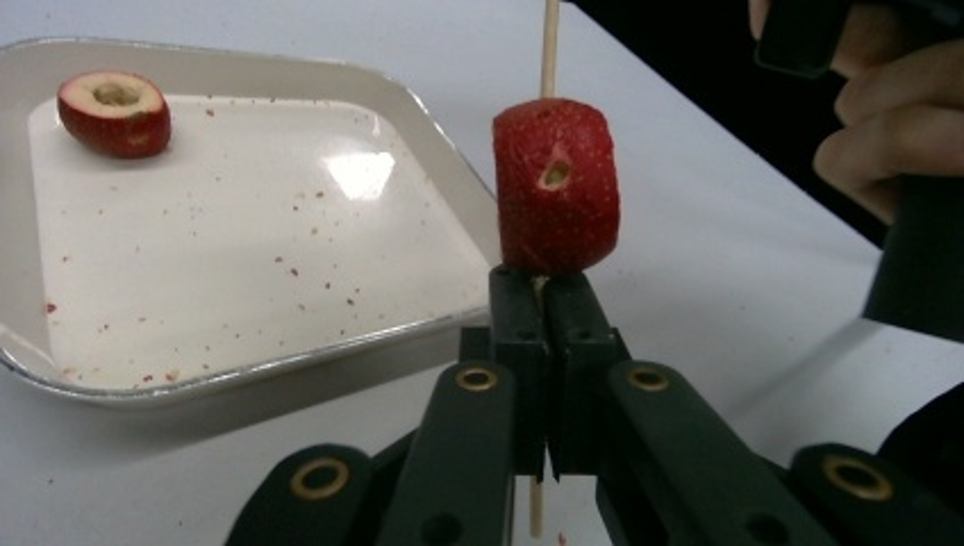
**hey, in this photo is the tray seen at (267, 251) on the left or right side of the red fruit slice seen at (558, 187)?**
left

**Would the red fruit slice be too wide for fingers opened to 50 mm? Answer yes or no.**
no

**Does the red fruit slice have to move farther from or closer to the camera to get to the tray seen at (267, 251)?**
farther

